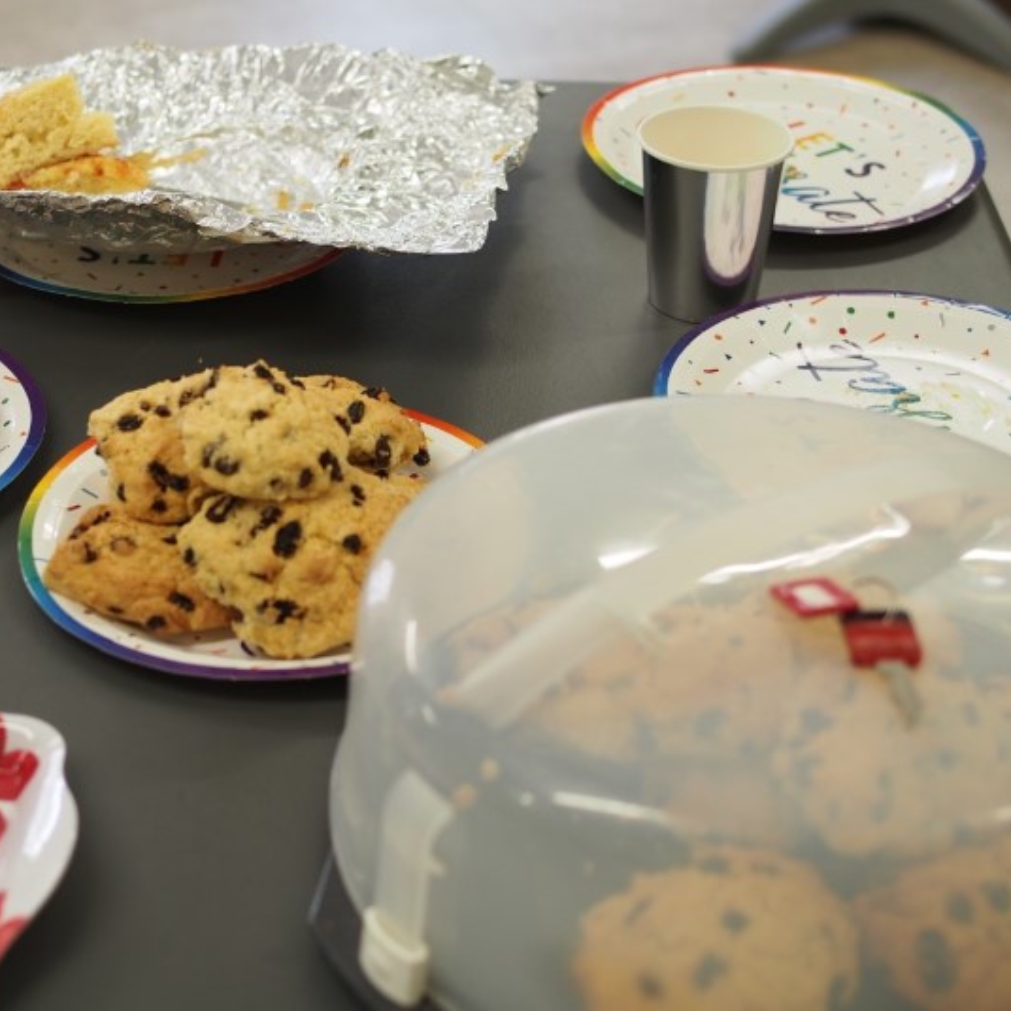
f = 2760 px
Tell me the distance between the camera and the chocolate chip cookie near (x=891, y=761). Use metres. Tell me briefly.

Looks like 0.92 metres.

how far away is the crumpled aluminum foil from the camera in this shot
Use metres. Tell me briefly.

Somewhere near 1.46 metres.

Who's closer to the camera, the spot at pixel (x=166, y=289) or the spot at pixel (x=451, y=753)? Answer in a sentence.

I'd say the spot at pixel (x=451, y=753).

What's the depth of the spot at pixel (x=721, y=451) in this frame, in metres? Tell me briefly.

Approximately 1.02 metres.

